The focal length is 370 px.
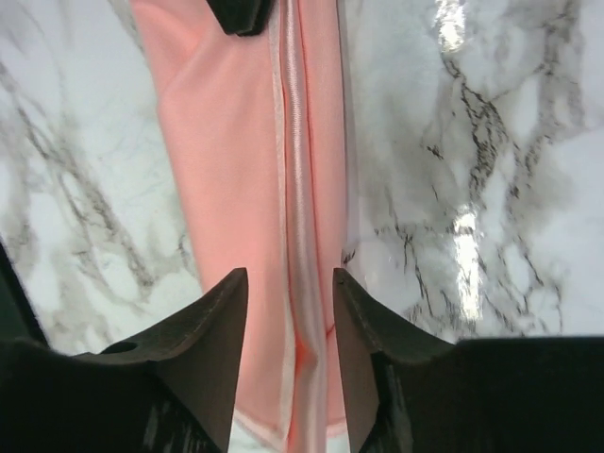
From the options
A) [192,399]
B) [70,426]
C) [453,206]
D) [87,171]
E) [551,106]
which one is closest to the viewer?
[70,426]

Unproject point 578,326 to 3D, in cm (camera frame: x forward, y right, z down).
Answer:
(16.2, 12.1, 4.3)

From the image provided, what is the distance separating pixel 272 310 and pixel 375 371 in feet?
0.414

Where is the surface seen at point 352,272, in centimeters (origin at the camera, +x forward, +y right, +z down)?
(18.5, 2.4, 2.2)

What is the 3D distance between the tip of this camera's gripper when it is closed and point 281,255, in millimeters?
29

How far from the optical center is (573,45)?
12.9 cm

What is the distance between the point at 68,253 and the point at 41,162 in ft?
0.195

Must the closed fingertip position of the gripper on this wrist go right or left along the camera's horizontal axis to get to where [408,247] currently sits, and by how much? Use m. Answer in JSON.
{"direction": "right", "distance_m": 0.054}

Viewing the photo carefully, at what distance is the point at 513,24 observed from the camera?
132 mm

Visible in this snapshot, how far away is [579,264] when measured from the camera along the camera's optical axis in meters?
0.153

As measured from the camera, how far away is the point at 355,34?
0.148 metres

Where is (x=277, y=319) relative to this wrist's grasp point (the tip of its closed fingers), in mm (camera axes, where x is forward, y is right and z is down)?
(36, -7, 26)

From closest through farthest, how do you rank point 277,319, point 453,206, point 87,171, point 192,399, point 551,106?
point 192,399, point 551,106, point 453,206, point 277,319, point 87,171

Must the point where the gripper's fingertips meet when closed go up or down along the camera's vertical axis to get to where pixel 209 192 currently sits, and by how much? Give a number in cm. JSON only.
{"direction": "up", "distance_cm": 3.7}

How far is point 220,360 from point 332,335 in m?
0.092

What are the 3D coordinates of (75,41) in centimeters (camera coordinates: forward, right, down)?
(18.6, -11.7, -9.5)

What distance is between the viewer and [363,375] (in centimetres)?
7.8

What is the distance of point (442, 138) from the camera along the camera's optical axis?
0.152 meters

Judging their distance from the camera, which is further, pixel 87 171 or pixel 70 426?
pixel 87 171

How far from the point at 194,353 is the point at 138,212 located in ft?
0.509

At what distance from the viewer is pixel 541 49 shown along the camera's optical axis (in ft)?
0.433

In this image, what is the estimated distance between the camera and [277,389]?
190 millimetres

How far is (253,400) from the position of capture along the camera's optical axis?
0.651 feet

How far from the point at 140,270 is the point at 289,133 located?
134 mm

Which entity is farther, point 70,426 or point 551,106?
point 551,106

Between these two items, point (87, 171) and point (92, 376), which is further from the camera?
point (87, 171)

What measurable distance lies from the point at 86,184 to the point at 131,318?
9.1 cm
